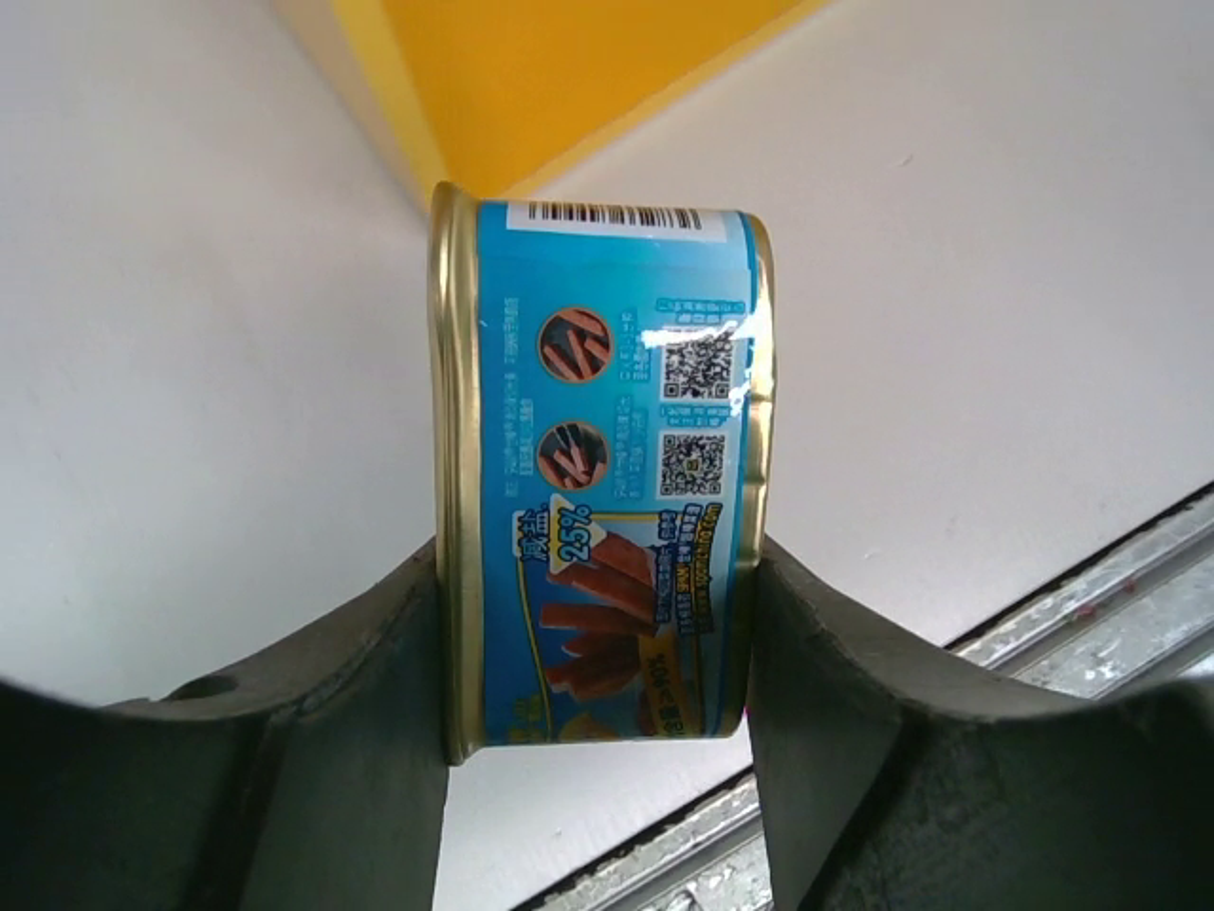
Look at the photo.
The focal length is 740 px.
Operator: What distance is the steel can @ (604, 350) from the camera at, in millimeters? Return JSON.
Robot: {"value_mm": 107}
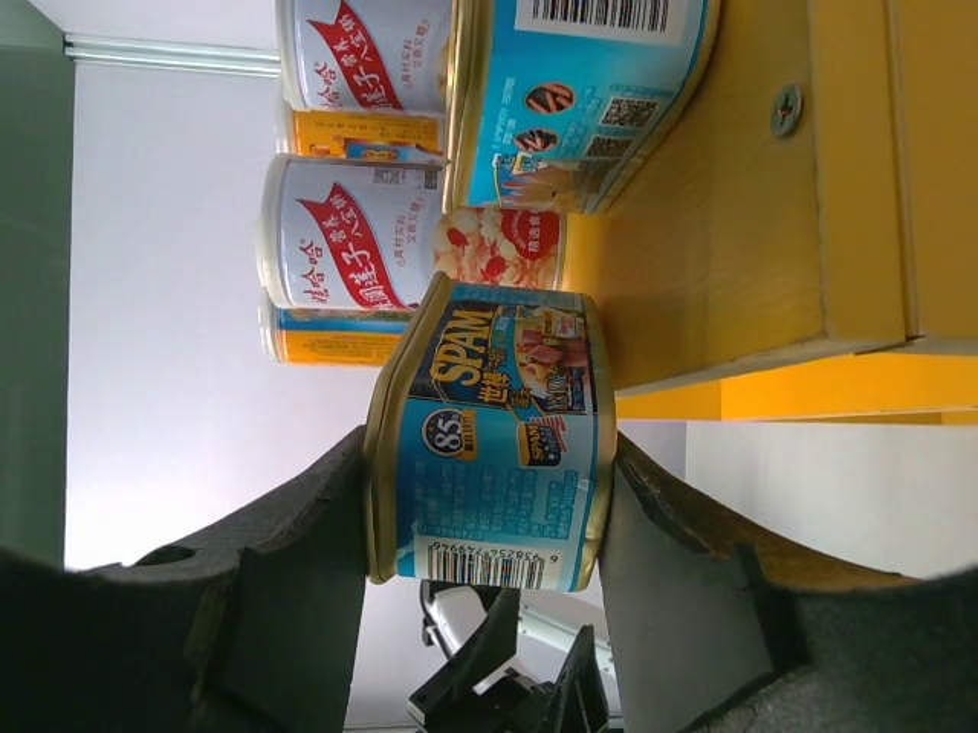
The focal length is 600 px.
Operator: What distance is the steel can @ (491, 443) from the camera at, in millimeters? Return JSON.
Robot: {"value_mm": 123}
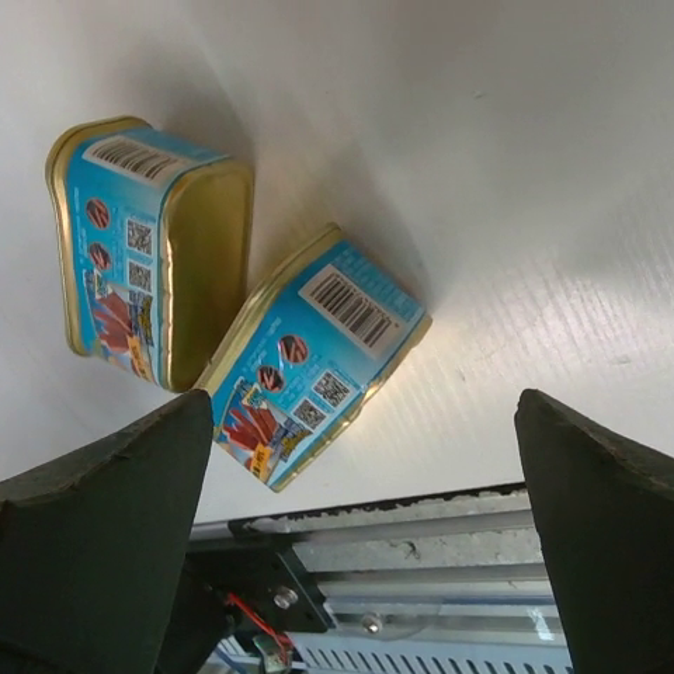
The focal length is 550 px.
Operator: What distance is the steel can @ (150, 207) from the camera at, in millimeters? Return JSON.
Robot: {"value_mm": 179}
